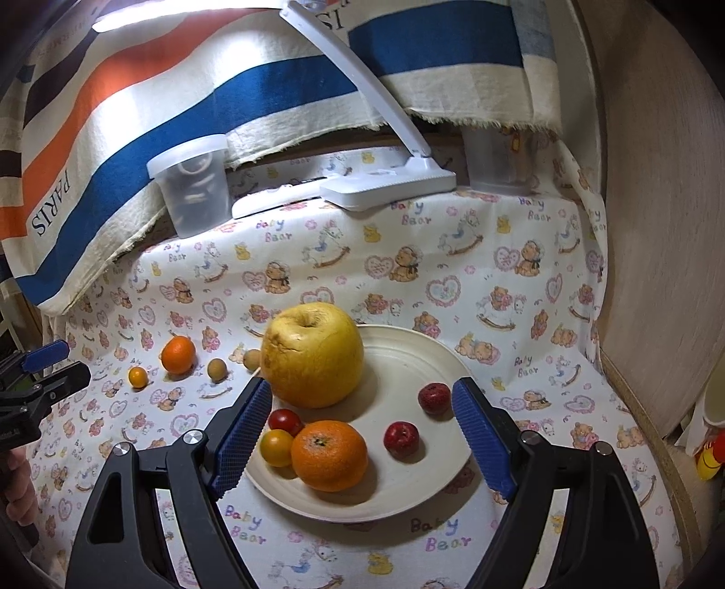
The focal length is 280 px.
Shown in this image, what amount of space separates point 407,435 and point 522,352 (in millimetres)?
168

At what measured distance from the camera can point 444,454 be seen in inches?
6.69

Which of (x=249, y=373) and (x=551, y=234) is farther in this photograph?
(x=249, y=373)

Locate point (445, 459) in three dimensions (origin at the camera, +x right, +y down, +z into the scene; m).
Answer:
(0.057, 0.105, 0.163)

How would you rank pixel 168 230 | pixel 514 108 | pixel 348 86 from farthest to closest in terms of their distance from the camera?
pixel 168 230 → pixel 348 86 → pixel 514 108

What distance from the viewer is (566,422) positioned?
7.09 inches

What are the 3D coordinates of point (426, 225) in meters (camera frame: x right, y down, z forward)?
(0.059, -0.075, 0.247)

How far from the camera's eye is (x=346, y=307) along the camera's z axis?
29.3 cm

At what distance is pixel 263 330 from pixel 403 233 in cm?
19.1

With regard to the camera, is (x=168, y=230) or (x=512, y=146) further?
(x=168, y=230)

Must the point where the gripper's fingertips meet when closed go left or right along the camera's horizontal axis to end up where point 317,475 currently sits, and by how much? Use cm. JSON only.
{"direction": "left", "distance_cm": 2.8}

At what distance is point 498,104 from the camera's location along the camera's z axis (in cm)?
15.6

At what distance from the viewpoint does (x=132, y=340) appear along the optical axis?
0.33 metres

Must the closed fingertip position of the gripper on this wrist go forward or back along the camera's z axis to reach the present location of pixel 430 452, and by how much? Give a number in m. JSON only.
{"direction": "forward", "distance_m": 0.048}

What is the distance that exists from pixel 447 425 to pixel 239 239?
0.843 ft

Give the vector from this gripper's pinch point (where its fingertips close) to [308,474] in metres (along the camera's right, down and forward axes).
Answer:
(-0.034, 0.066, 0.015)

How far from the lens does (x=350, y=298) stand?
0.29m

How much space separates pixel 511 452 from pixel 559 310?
0.28m

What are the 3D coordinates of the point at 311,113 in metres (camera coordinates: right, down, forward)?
(-0.061, -0.230, 0.271)

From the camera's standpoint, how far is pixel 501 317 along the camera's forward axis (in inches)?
10.24

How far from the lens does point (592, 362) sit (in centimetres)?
23.6

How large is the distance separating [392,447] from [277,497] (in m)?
0.09

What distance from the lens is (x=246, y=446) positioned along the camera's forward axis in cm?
8.1

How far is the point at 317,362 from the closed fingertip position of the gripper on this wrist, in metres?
0.07

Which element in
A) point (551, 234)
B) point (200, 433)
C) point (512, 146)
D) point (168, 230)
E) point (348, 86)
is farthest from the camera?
point (168, 230)

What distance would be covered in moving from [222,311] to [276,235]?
122 mm

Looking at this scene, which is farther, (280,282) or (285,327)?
(280,282)
